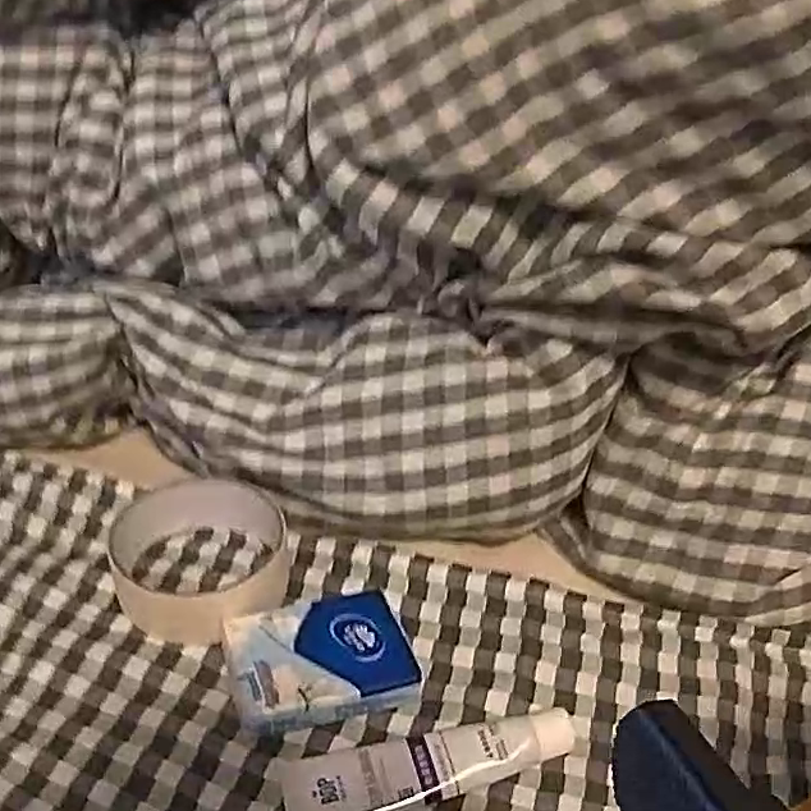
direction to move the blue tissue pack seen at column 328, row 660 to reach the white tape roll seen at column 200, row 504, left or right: left
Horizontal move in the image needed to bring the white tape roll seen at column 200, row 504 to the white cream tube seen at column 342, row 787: right.
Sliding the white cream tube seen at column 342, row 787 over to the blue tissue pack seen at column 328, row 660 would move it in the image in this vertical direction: up.
